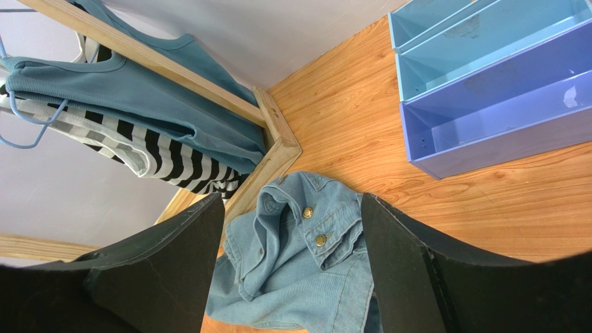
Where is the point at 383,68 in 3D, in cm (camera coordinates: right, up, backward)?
(15.0, 16.0, -49.0)

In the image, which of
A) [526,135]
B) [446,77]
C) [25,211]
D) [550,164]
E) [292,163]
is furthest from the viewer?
[25,211]

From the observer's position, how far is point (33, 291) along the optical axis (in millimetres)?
46

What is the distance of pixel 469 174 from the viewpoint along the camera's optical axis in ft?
1.095

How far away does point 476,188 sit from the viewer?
32.4 centimetres

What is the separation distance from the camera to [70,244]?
0.695 m

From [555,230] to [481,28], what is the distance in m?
0.222

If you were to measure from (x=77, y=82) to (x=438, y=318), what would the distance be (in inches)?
17.38

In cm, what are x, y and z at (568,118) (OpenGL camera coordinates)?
(21.8, 3.7, -23.3)

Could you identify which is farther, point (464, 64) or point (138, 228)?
point (138, 228)

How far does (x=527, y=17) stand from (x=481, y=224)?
22.4 centimetres

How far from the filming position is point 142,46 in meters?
0.481

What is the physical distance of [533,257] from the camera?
0.881 feet

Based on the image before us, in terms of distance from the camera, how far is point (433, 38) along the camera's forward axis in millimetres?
346

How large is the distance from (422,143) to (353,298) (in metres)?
0.191

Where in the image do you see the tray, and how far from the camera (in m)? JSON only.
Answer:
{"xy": [486, 41], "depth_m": 0.344}

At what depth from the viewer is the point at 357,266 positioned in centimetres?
35.2

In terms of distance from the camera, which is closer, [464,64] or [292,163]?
[464,64]
